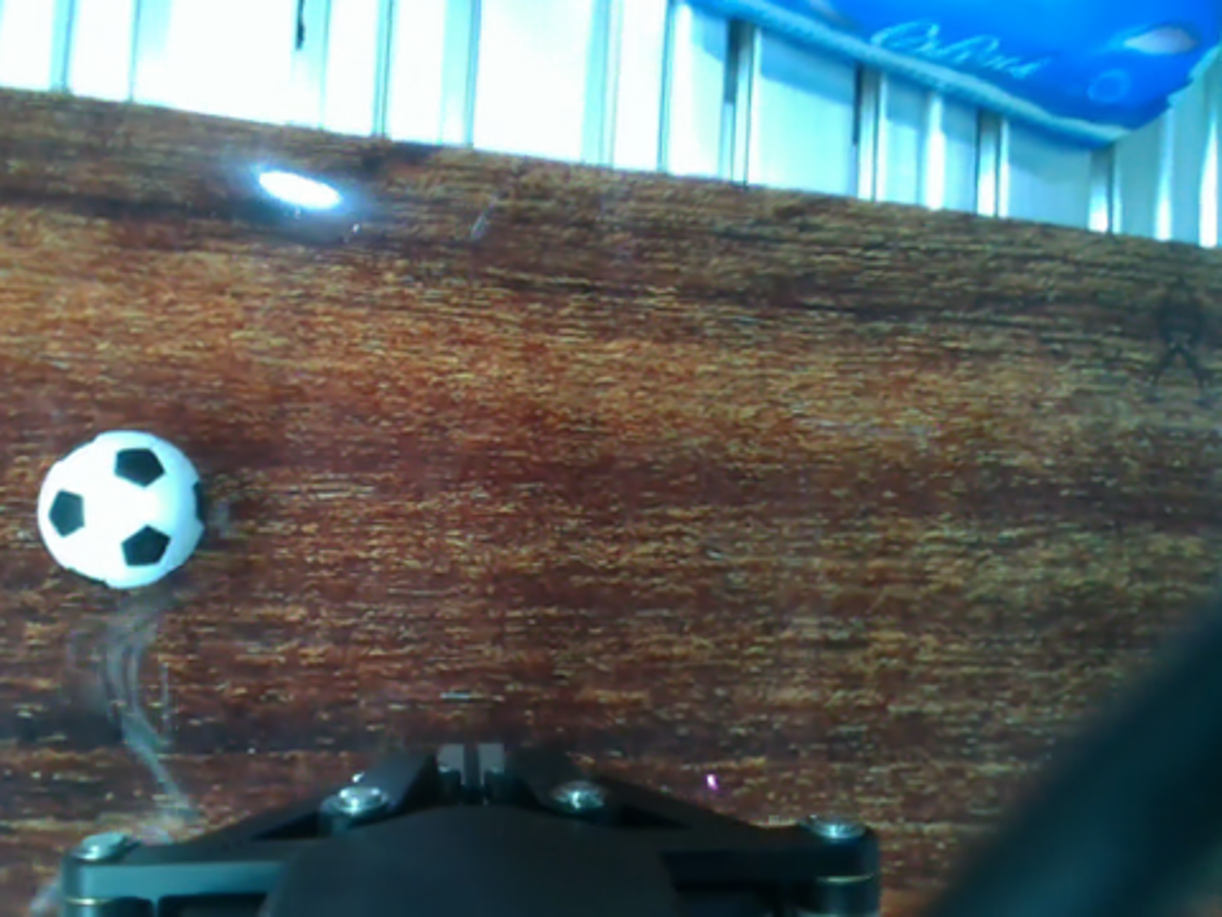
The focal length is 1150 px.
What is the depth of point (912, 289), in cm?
33.2
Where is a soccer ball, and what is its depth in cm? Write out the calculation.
Location: (118, 505)
Edge pixels: (39, 509), (199, 509)
Apparent span = 199 − 39 = 160 px
Physical span ≈ 3.3 cm
Depth = focal length × physical span / apparent span = 1150 × 3.3 / 160 = 23.7 cm
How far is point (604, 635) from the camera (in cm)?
30.5
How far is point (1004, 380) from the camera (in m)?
0.34
